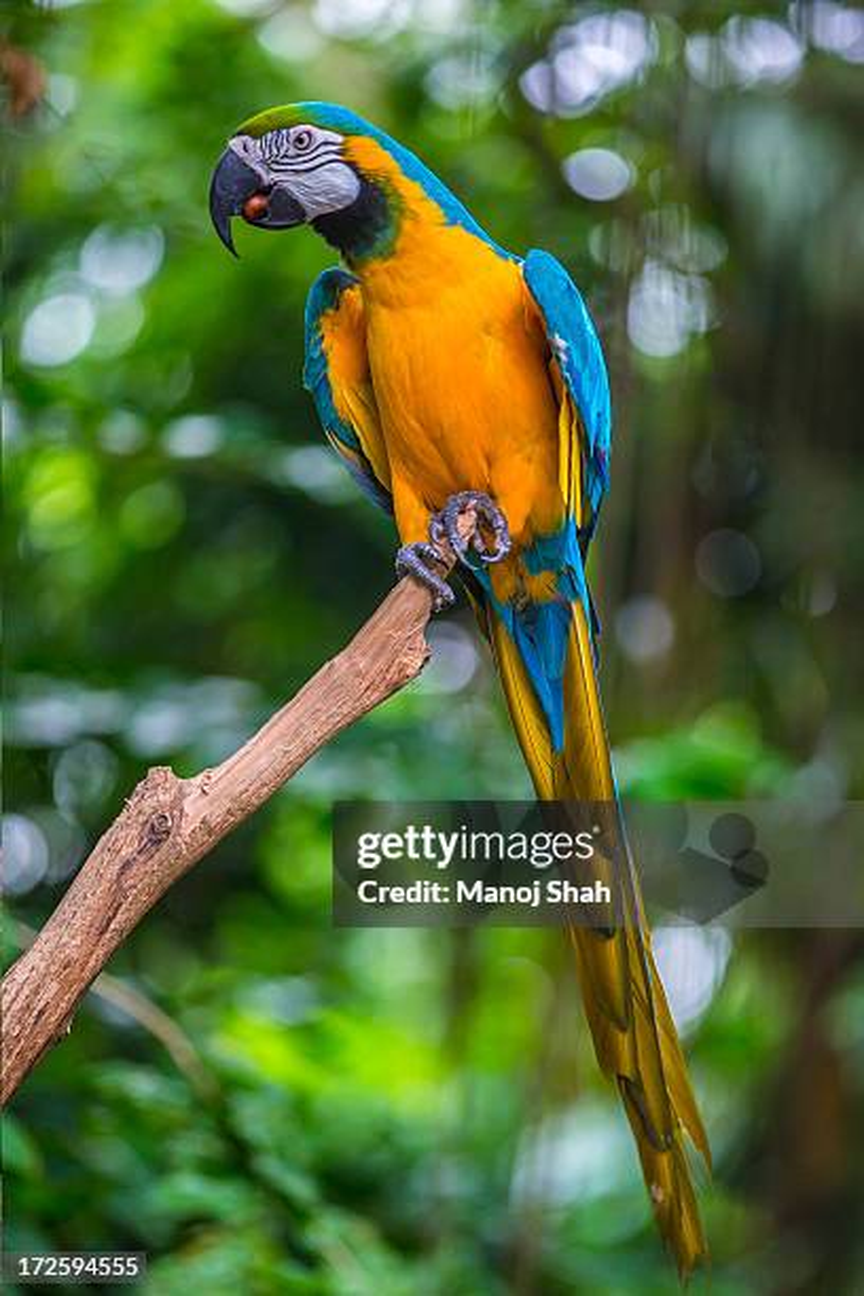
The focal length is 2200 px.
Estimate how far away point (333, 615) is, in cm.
194.8
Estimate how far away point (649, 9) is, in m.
1.768
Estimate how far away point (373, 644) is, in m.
1.326
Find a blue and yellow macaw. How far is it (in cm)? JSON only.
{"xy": [498, 460], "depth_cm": 149.4}
